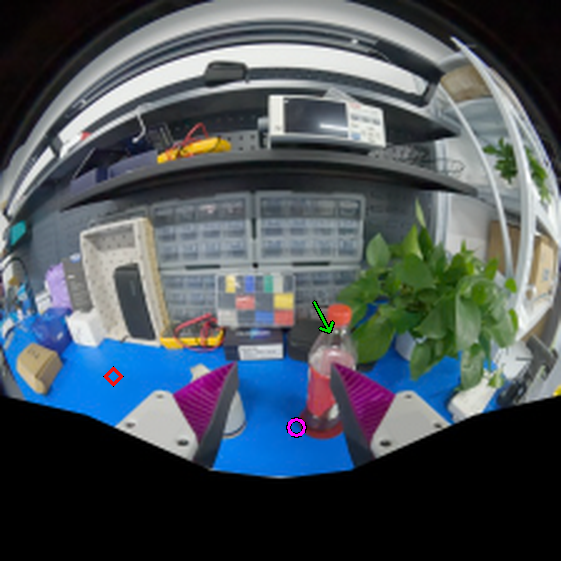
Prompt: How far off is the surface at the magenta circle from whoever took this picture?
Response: The surface at the magenta circle lies at roughly 31.2 cm from the camera.

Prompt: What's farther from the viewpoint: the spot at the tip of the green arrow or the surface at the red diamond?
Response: Between the spot at the tip of the green arrow and the surface at the red diamond, the one lying at greater depth is the surface at the red diamond.

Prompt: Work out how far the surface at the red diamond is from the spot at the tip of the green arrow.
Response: The distance separating the surface at the red diamond and the spot at the tip of the green arrow is roughly 50.9 cm.

